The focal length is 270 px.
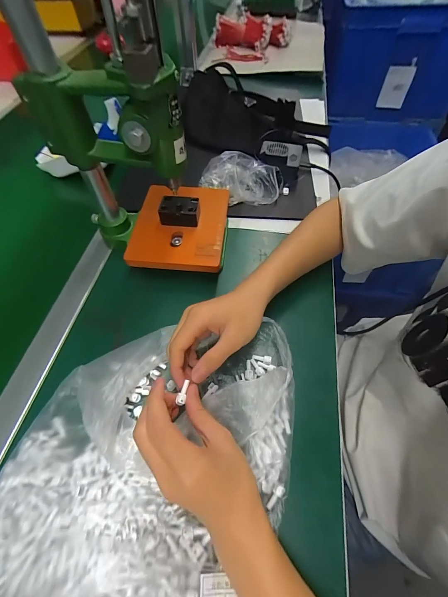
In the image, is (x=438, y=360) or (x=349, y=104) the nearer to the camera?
(x=438, y=360)

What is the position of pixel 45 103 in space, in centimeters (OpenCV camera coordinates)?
(-17.8, -19.5, 27.1)

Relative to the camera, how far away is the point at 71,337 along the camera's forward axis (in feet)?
1.270

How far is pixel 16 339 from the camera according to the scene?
2.124 ft

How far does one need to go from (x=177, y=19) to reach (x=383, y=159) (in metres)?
0.745

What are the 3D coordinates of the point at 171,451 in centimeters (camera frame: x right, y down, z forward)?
(-3.9, 11.2, 19.9)

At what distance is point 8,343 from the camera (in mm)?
641

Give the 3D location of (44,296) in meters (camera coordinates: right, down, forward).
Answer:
(-0.432, -0.004, 0.653)

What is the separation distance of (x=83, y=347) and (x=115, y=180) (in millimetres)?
322

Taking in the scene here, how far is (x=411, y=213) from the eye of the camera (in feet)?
0.873

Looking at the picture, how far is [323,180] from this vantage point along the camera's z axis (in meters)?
0.536

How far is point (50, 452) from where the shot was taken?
279 mm

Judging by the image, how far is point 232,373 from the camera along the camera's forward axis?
331mm

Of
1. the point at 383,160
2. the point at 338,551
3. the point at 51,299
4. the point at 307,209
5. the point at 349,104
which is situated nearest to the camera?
the point at 338,551

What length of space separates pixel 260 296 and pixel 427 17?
93.3cm

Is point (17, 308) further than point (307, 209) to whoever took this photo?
Yes

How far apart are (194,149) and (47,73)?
0.356 metres

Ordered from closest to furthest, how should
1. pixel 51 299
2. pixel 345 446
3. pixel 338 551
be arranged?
pixel 338 551, pixel 345 446, pixel 51 299

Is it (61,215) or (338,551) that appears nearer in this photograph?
(338,551)

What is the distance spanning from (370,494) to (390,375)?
15.7cm

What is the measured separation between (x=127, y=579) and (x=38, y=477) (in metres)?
0.124

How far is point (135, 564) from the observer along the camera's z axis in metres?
0.221

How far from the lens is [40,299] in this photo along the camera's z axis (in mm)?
652
